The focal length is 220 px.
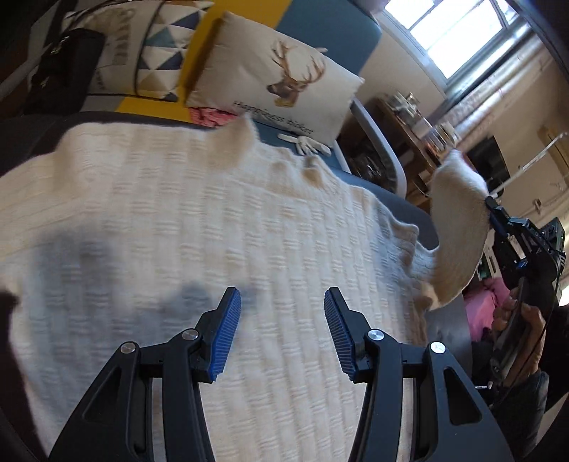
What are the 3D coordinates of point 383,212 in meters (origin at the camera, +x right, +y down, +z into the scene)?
(0.158, -0.039, 0.311)

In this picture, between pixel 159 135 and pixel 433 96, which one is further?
pixel 433 96

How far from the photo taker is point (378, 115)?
3.393 feet

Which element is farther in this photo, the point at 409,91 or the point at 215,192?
the point at 409,91

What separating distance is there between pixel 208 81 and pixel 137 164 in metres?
0.478

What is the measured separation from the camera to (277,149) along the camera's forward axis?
25.1cm

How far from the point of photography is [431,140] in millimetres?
952

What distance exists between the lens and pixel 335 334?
0.305 feet

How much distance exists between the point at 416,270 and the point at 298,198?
23.8 centimetres

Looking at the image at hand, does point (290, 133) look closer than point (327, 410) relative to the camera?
No

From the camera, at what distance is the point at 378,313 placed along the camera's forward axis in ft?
0.726

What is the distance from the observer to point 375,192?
37.3cm

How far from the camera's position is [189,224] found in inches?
6.23

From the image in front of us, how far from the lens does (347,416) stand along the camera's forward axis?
0.142m

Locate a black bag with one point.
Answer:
(68, 64)

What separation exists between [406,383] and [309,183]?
0.282 meters

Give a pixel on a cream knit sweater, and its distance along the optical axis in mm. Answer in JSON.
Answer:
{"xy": [213, 213], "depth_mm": 173}

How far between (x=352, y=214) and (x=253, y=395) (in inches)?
9.30

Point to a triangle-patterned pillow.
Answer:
(157, 46)

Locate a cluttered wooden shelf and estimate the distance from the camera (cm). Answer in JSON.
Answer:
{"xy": [409, 117], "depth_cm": 90.3}

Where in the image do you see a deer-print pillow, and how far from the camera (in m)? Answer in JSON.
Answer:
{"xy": [277, 78], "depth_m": 0.482}

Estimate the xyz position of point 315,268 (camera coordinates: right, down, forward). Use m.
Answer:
(0.032, 0.029, 0.203)

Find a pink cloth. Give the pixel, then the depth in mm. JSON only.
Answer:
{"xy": [210, 116], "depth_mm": 504}
